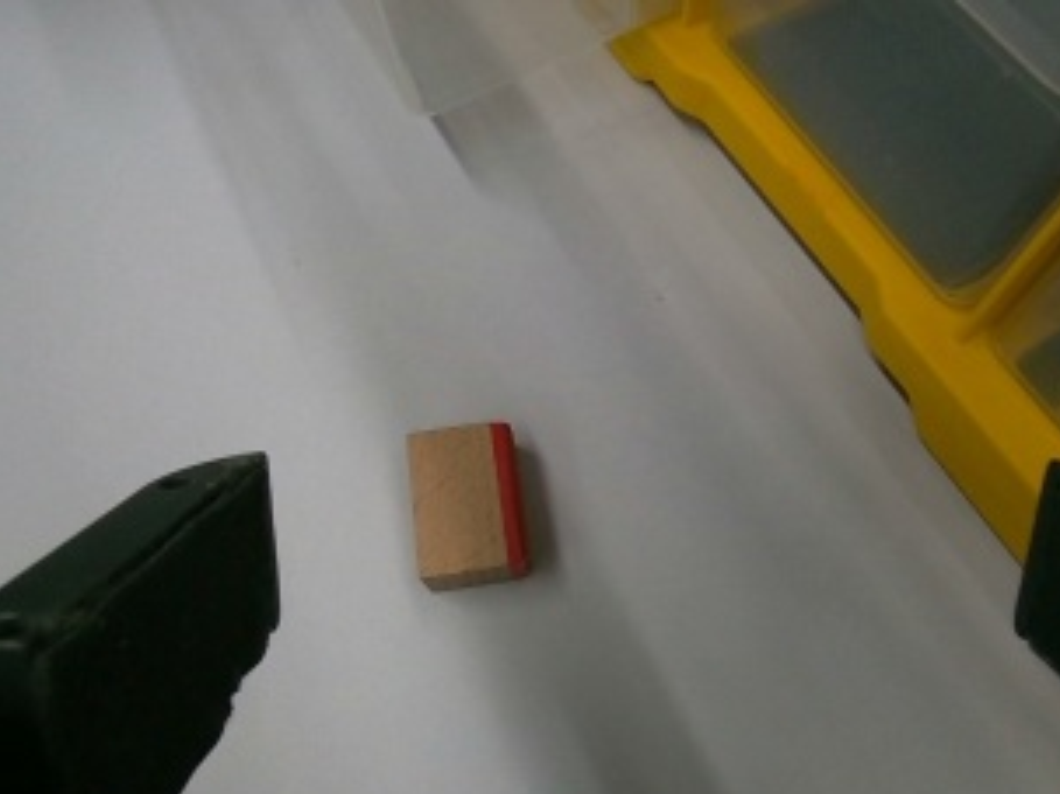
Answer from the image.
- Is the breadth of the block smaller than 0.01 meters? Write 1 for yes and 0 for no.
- 0
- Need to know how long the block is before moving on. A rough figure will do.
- 0.04 meters
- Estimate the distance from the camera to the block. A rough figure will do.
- 0.17 meters
